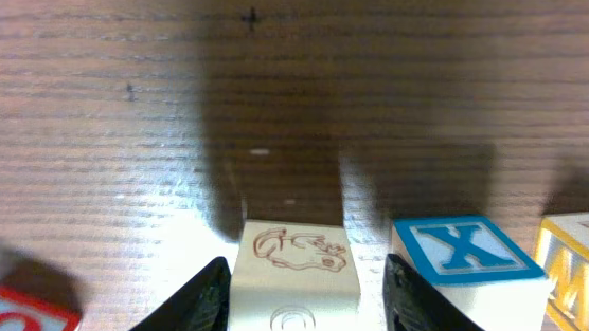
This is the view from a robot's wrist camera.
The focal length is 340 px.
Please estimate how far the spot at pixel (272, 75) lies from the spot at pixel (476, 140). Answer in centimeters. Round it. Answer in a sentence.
From the spot at pixel (272, 75) to the spot at pixel (476, 140) it is 6 cm.
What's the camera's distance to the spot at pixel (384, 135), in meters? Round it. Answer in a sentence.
The spot at pixel (384, 135) appears at a camera distance of 0.10 m.
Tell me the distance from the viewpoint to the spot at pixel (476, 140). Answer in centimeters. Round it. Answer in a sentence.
From the viewpoint of this photo, the spot at pixel (476, 140) is 10 cm away.
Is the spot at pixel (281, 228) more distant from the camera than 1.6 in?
Yep
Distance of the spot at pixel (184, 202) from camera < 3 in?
Nope
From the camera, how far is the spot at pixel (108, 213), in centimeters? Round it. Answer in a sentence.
The spot at pixel (108, 213) appears at a camera distance of 10 cm.
